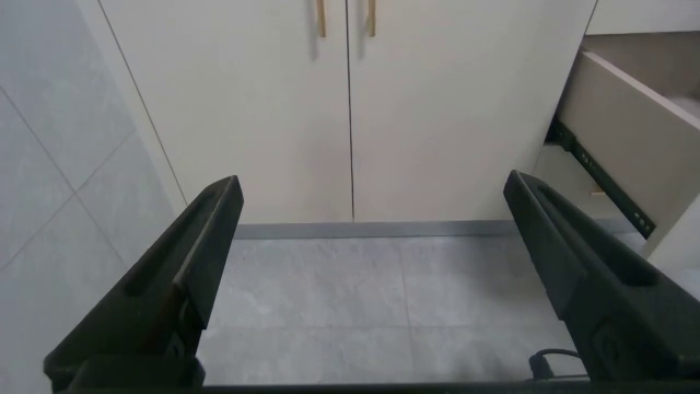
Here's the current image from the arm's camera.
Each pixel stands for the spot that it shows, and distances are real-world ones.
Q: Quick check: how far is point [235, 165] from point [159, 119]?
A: Approx. 17.2 cm
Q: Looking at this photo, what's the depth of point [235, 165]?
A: Approx. 78.0 cm
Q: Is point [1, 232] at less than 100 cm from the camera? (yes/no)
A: Yes
